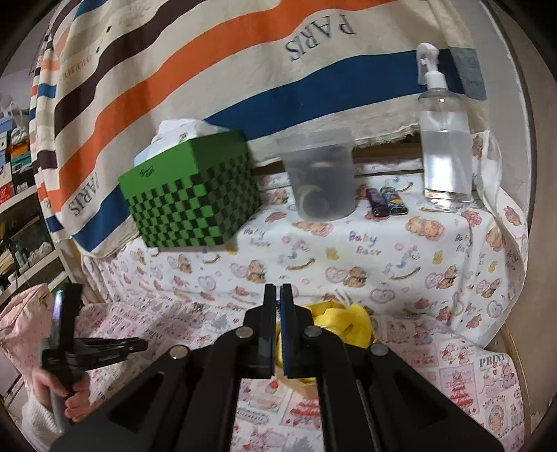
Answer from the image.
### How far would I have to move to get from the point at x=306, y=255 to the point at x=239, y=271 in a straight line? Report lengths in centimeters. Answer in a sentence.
It's about 10.1 cm.

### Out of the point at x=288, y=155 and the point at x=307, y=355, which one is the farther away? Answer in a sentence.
The point at x=288, y=155 is deeper.

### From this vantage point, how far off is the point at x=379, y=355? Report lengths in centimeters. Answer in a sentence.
It's about 6.0 cm away.

